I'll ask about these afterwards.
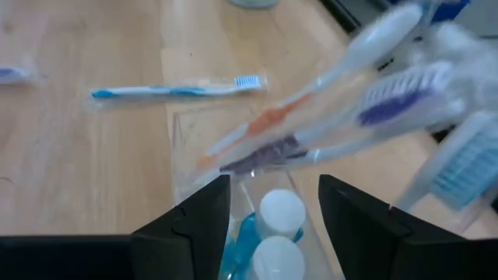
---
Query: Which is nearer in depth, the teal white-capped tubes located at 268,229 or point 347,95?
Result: Looks like the teal white-capped tubes located at 268,229.
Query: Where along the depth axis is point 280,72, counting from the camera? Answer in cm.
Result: Estimated at 33.7 centimetres.
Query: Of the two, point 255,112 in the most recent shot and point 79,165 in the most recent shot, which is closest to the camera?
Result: Point 79,165 in the most recent shot is in front.
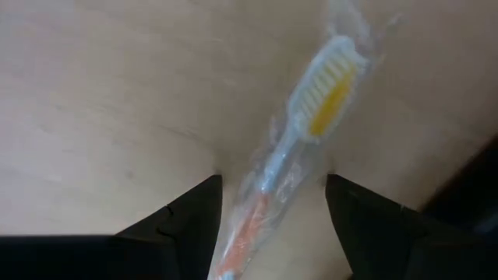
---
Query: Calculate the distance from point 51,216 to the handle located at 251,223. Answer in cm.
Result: Roughly 11.1 centimetres.
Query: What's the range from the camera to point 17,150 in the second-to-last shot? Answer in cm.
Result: Approximately 22.2 centimetres.
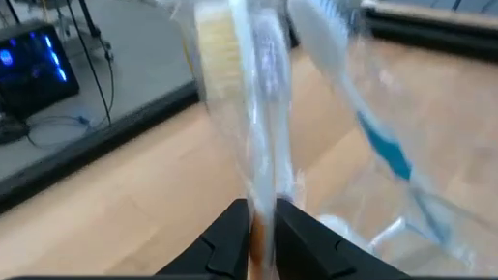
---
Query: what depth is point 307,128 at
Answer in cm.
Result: Maybe 31.4 centimetres.
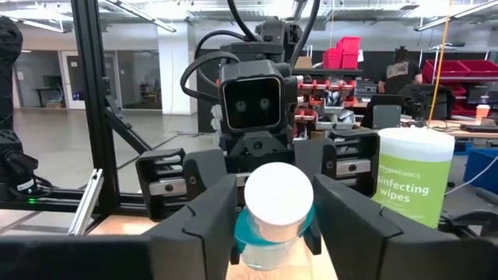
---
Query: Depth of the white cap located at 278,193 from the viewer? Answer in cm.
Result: 8.6 centimetres from the camera.
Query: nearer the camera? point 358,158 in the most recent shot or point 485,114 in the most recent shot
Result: The closer one is point 358,158 in the most recent shot.
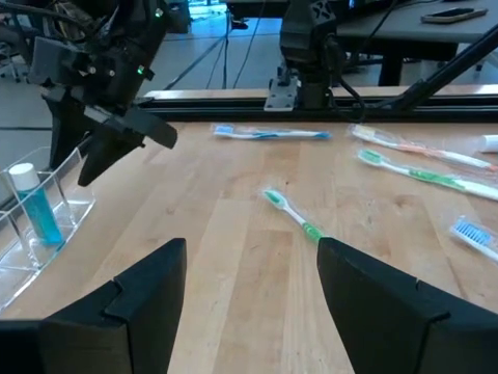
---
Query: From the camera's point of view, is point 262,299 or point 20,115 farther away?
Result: It would be point 20,115.
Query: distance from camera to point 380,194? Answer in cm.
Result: Depth: 40.4 centimetres.
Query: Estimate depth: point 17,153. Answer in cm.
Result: I'd estimate 244.9 centimetres.
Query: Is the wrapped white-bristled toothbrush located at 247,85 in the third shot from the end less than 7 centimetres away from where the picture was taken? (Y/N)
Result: N
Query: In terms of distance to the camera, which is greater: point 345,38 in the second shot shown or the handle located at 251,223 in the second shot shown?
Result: The handle located at 251,223 in the second shot shown is deeper.
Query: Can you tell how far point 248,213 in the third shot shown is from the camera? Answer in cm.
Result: Estimated at 9.3 centimetres.
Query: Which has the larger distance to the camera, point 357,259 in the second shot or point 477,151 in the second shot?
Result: It's point 477,151 in the second shot.
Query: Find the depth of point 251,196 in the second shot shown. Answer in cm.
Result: About 11.9 centimetres.
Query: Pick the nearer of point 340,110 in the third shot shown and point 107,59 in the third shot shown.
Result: Point 340,110 in the third shot shown is nearer.
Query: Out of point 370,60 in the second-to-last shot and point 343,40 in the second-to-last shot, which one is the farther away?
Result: The more distant is point 370,60 in the second-to-last shot.
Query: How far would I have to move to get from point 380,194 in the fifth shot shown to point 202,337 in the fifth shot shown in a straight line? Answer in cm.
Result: Close to 26.1 centimetres.
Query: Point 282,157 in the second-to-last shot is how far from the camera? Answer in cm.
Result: I'd say 20.2 centimetres.
